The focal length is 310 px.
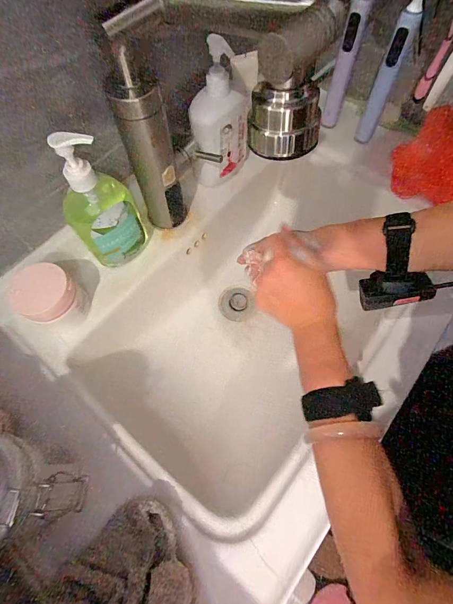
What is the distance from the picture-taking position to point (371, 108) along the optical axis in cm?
47.4

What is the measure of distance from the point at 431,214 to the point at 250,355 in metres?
0.338

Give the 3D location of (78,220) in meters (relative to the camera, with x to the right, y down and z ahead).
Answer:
(-0.172, -0.095, 0.358)

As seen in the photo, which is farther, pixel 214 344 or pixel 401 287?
pixel 214 344

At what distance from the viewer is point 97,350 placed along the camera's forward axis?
443mm

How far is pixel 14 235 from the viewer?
15.79 inches

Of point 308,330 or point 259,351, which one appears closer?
point 308,330

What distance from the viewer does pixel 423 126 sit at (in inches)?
20.80

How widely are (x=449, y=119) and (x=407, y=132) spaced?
2.52 inches

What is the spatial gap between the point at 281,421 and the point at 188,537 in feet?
0.656

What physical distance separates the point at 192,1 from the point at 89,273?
342 mm

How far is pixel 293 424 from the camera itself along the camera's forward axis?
0.454m

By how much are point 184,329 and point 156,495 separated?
261mm

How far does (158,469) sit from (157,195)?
35.1 cm

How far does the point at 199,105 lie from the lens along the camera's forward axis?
1.328ft

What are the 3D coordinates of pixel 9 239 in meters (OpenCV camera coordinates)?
(-0.282, -0.081, 0.399)

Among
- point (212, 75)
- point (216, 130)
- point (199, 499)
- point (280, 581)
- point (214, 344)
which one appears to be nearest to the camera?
point (280, 581)

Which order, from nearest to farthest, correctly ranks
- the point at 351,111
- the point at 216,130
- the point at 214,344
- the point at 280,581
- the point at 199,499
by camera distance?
the point at 280,581 < the point at 199,499 < the point at 216,130 < the point at 214,344 < the point at 351,111

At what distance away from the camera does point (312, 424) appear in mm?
265

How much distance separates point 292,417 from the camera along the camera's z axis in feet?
1.526

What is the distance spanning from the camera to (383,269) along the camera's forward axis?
0.325 m

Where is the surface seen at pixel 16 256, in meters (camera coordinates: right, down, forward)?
(-0.279, -0.060, 0.407)
